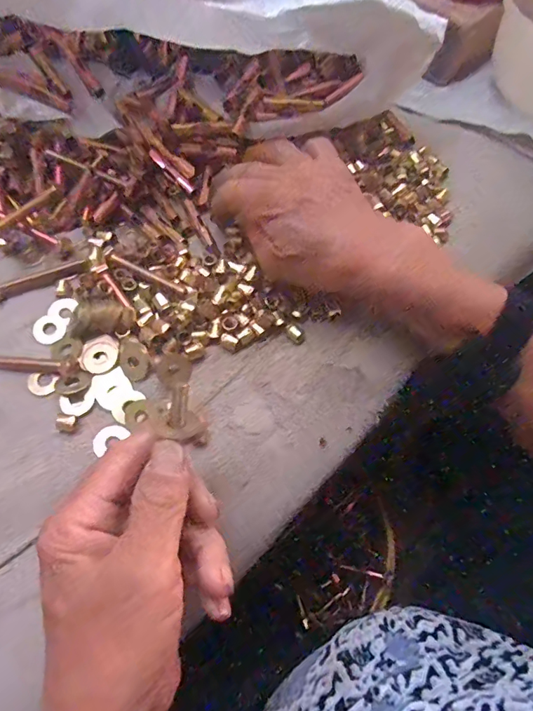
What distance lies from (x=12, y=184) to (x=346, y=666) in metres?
0.400

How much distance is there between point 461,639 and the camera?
0.922ft

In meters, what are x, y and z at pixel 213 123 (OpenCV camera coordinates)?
(-0.041, -0.181, 0.346)

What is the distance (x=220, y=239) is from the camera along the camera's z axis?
1.043 feet

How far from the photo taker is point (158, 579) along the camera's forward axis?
16.4 cm

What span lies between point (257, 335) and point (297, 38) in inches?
7.21

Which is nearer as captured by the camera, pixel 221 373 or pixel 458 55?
pixel 221 373

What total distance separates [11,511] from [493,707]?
0.261 m

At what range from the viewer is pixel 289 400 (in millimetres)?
269

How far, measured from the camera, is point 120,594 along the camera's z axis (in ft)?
0.527

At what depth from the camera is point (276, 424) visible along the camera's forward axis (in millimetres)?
262

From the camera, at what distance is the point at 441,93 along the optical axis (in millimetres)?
389

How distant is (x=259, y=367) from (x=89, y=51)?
0.302 m

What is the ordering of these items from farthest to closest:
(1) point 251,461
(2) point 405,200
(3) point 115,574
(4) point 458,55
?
(4) point 458,55 > (2) point 405,200 > (1) point 251,461 > (3) point 115,574

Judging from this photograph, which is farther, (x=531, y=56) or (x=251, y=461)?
(x=531, y=56)

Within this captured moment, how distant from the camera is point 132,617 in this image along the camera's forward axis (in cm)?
15.8

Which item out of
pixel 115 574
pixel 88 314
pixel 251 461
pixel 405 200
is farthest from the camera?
pixel 405 200

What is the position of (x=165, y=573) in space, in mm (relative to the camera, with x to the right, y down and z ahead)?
(-38, 82, 166)

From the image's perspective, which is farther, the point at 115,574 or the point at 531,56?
the point at 531,56

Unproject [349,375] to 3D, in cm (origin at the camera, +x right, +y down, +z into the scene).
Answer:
(5.2, 1.3, 27.9)

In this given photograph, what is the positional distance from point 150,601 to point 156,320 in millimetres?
162

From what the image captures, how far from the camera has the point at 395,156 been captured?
0.348 metres

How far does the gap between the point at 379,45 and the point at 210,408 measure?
25.7 centimetres
